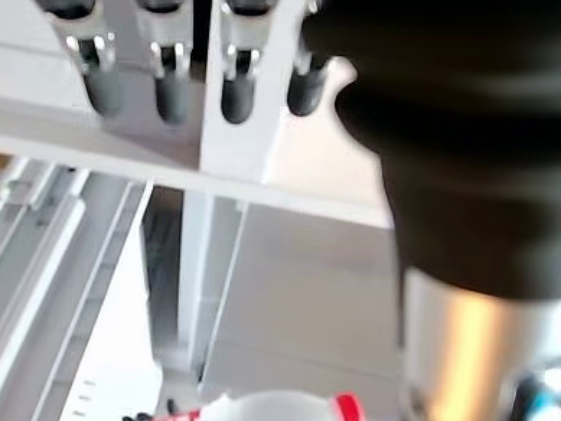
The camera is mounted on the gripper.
Guess how far the spot at x=492, y=193 is from the lens. Give it in millimeters. Approx. 66 millimeters.
Please report the distance between the lens and the spot at x=352, y=62. Give it in millimeters. Approx. 69 millimeters.
Report the depth value at the spot at x=480, y=413. Give it in millimeters. Approx. 87 millimeters.
